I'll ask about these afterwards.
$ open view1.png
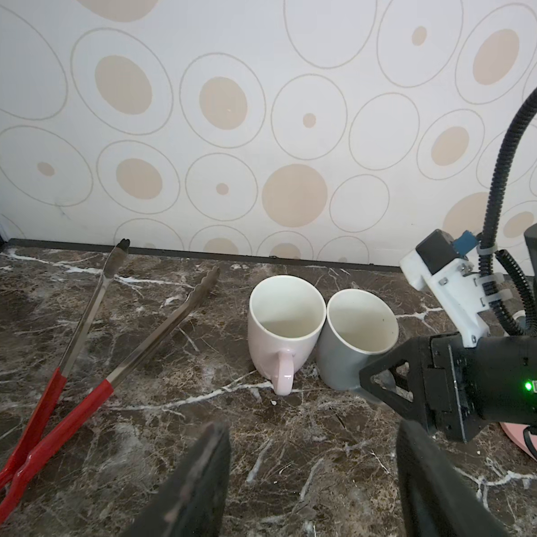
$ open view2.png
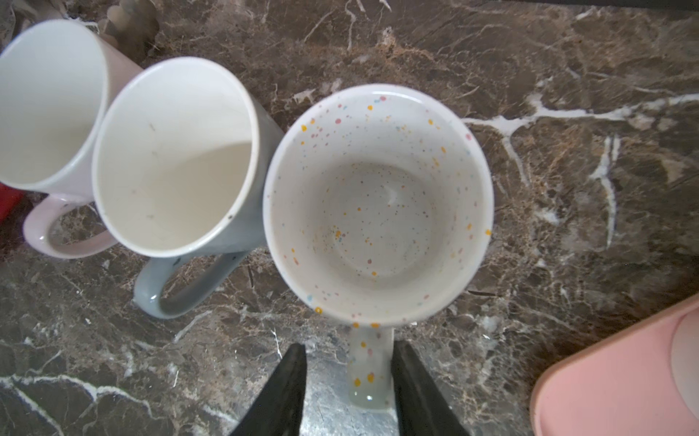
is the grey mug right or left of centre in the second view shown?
left
